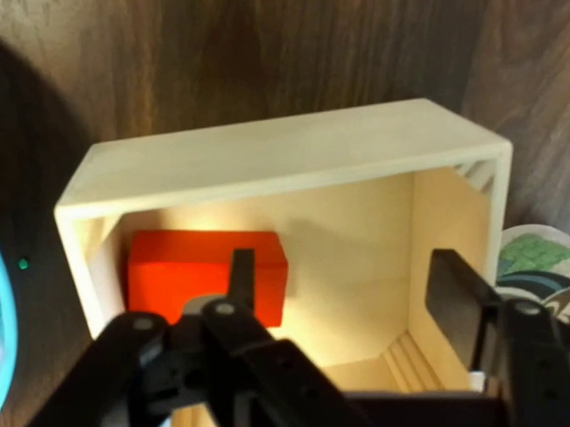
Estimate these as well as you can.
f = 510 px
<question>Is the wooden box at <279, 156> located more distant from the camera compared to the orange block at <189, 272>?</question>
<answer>nope</answer>
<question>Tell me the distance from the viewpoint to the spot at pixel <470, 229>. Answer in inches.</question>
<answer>~6.7 inches</answer>
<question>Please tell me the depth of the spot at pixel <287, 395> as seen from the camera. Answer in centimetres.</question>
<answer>~8.6 centimetres</answer>
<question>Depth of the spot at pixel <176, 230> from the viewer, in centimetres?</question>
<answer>~19.9 centimetres</answer>
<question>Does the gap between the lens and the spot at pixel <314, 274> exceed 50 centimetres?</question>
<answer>nope</answer>
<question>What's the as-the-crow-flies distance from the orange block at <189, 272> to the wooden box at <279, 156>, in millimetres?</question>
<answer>~57 millimetres</answer>
